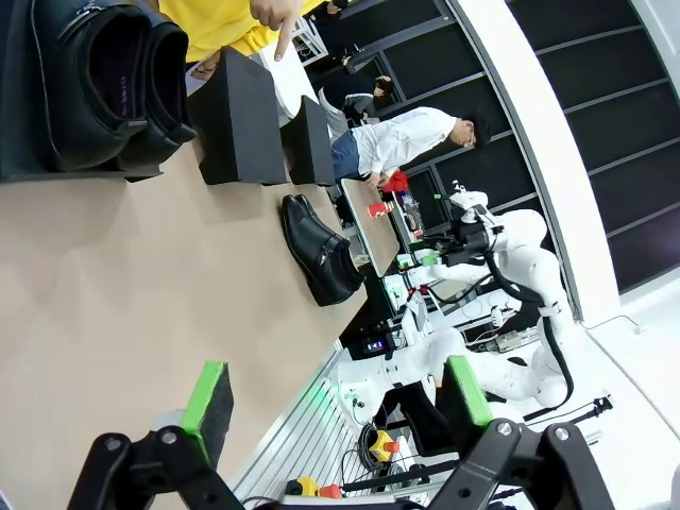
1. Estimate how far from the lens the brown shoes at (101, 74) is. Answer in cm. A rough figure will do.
28 cm, roughly.
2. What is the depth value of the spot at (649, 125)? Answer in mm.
It's 3359 mm away.
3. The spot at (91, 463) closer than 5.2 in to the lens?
yes
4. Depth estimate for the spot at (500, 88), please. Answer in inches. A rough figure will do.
About 152 in from the camera.
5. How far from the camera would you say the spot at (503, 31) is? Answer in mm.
3653 mm from the camera.
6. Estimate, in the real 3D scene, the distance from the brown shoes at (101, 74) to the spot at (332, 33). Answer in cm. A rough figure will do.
I'd say 495 cm.
